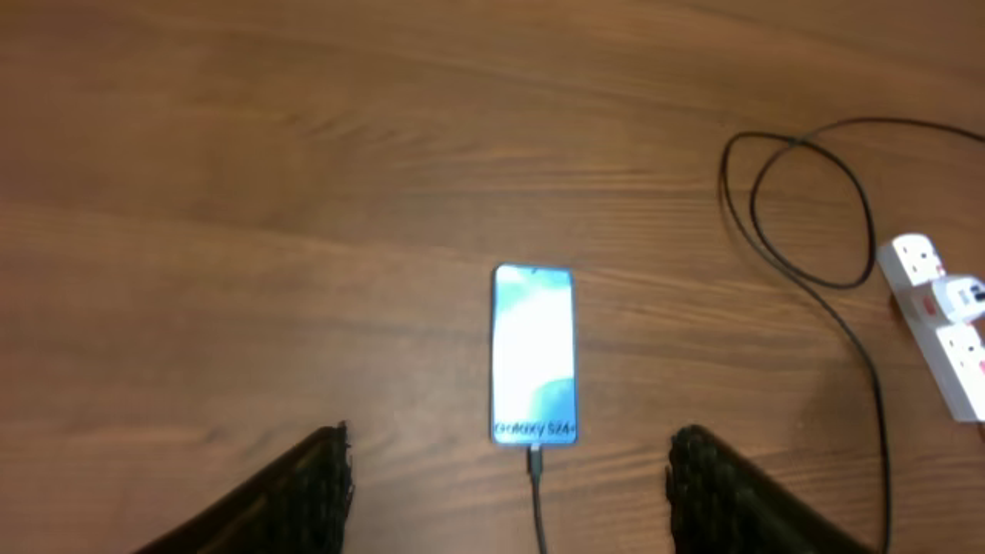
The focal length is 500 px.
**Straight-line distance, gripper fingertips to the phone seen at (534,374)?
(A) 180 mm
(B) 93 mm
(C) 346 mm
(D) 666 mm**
C

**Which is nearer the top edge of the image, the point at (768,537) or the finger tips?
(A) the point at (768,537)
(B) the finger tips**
B

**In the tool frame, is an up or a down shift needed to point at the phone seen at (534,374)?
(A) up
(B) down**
B

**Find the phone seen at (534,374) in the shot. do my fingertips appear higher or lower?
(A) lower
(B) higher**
A

